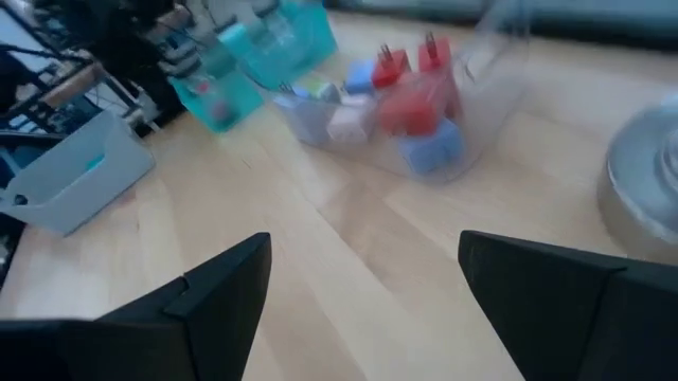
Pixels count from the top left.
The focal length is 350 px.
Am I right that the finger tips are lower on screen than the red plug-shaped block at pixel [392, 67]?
Yes.
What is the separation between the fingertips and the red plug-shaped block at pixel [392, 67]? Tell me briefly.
Distance is 253 mm.
